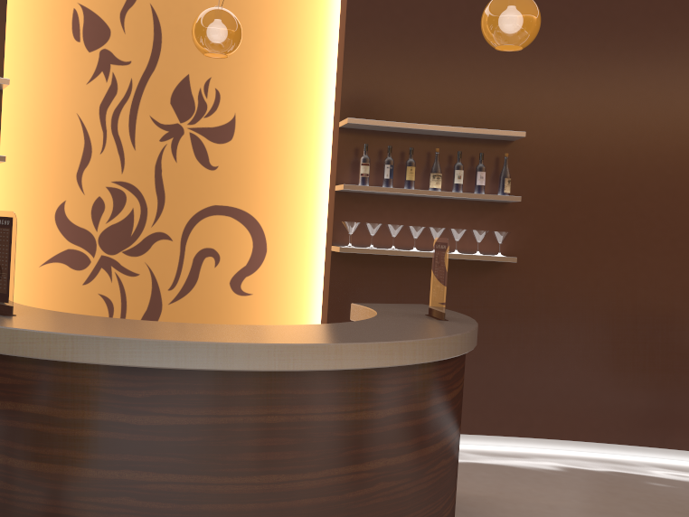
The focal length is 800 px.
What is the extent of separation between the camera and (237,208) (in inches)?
242

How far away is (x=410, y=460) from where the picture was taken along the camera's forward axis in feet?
11.0

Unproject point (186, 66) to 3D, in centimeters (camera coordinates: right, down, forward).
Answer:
(-118, -144, 594)

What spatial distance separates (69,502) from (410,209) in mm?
3464

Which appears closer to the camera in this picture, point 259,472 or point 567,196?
point 259,472

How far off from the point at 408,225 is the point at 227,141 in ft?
5.05

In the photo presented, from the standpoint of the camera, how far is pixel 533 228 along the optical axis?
19.1ft

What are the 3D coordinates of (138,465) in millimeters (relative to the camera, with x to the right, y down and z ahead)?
(-731, 737, 2830)

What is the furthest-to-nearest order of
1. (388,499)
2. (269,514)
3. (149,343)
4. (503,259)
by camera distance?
(503,259), (388,499), (269,514), (149,343)

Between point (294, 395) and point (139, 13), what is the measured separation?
12.7 ft

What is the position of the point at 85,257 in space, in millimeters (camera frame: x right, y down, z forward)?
(-1878, -10, 5752)

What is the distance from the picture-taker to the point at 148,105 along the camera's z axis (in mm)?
5857

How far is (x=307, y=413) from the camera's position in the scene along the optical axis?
118 inches

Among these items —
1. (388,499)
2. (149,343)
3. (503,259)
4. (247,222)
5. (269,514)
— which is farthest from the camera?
(247,222)

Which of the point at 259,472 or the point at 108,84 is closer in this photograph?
the point at 259,472

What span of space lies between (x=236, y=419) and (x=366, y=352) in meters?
0.55

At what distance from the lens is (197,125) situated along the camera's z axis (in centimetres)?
600

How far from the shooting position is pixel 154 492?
2.84 meters

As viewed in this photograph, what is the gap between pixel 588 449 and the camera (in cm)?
599

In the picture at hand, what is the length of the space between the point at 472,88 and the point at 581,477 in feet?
9.08

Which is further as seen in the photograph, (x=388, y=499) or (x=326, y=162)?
(x=326, y=162)

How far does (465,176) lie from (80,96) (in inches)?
111

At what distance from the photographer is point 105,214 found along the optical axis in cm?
579
